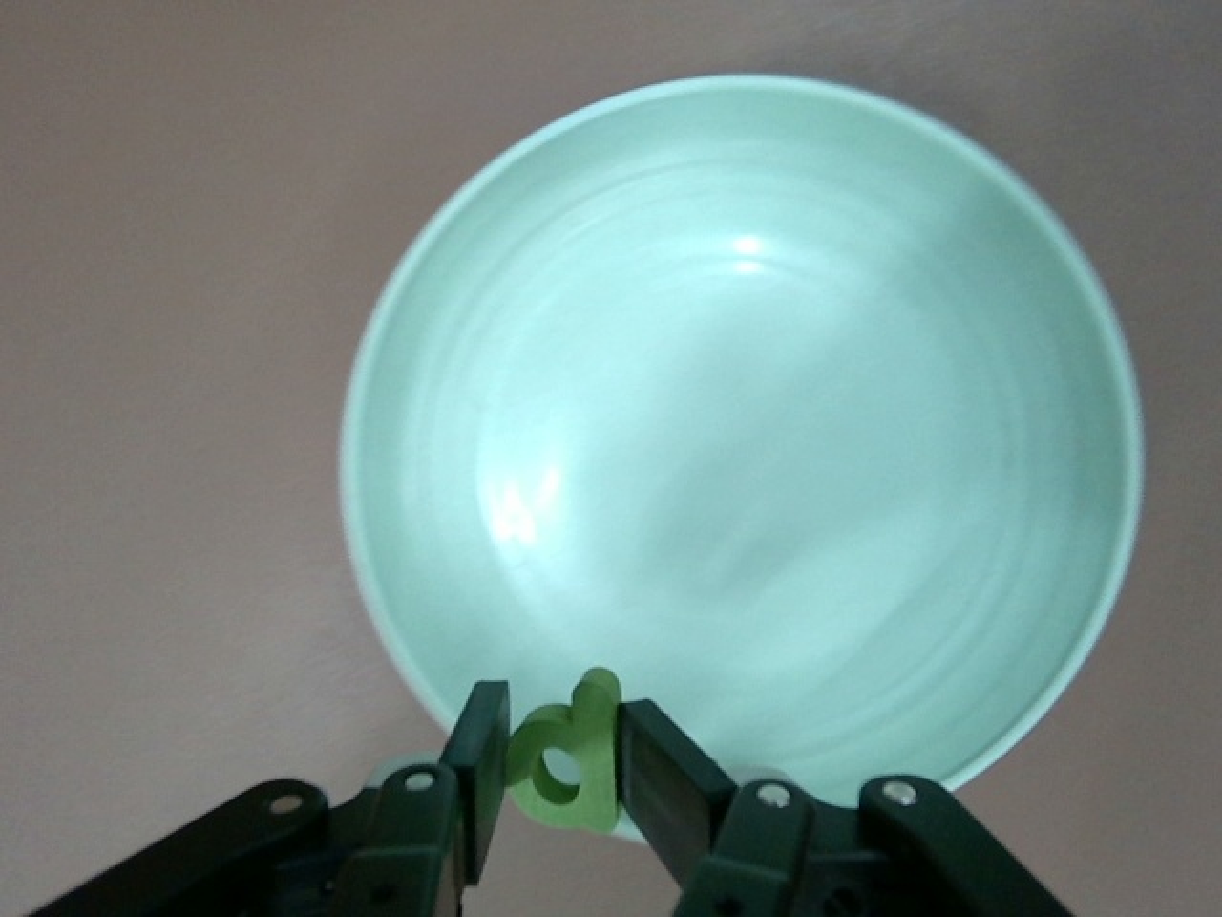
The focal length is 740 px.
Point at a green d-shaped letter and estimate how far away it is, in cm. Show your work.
Pixel: (579, 730)
Opposite edges: (509, 749), (614, 750)
Size in the image = √((614 - 509)² + (750 - 749)²) = 105 px
True size ≈ 2.1 cm
Depth = focal length × true size / size in the image = 740 × 2.1 / 105 = 14.8 cm
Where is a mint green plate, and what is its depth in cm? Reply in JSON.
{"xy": [745, 392], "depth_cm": 20.6}
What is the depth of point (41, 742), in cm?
25.6
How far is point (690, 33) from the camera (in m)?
0.198
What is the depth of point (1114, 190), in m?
0.194
